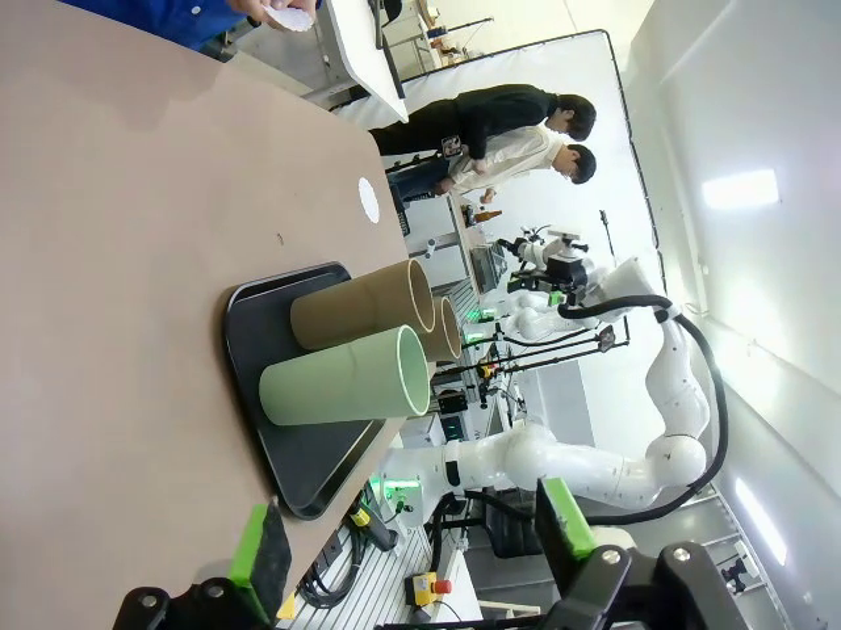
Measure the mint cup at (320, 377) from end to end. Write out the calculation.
Actual size ≈ 16.6 cm
Endpoints: (259, 382), (427, 370)
Size in the image = sqrt((427 - 259)^2 + (382 - 370)^2) = 168 px
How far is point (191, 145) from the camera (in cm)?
42.6
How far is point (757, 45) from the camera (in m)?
2.07
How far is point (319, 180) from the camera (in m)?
0.76
